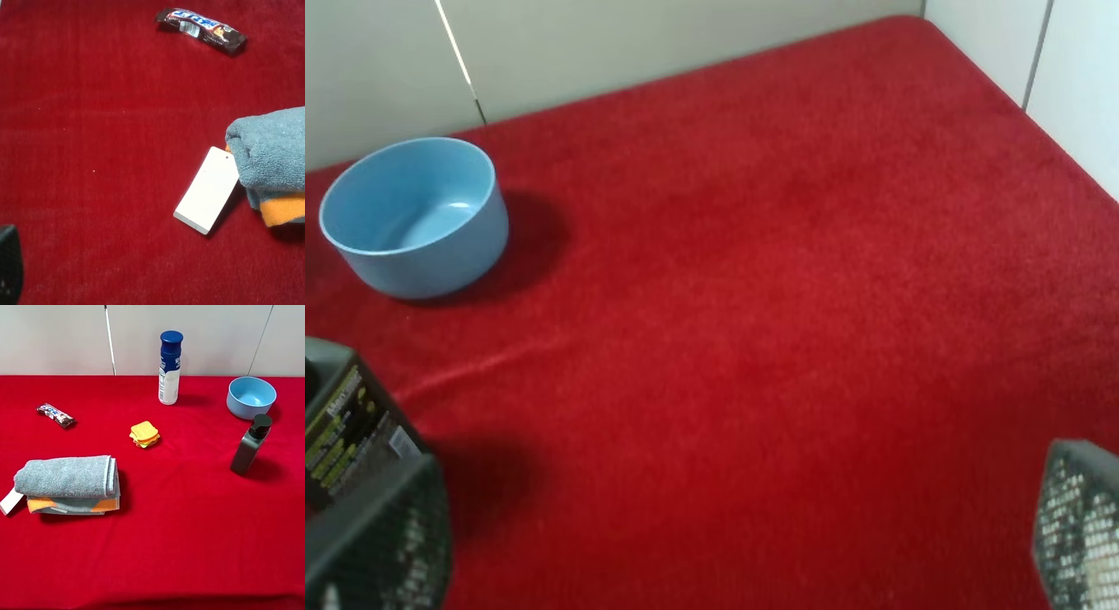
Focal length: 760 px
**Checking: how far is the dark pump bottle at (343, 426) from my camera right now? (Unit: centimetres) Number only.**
35.8

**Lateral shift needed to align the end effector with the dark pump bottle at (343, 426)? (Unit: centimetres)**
left 17.3

